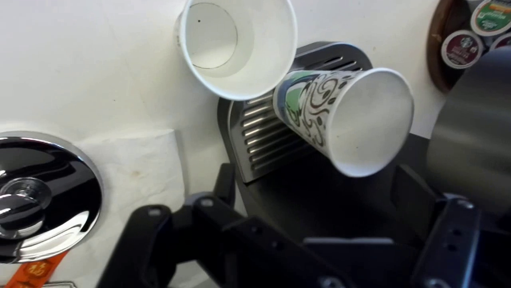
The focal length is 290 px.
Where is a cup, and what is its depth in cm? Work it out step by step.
Position in the image: (346, 108)
Edges: (287, 125), (412, 121)
Span in the image = sqrt((412 - 287)**2 + (125 - 121)**2) = 125 px
True span ~ 11.0 cm
Depth = focal length * true span / span in the image = 290 * 11.0 / 125 = 25.5 cm
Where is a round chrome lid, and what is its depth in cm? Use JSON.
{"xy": [50, 180], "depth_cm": 27.2}
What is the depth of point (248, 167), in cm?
33.2
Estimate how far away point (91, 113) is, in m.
0.28
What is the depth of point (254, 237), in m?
0.09
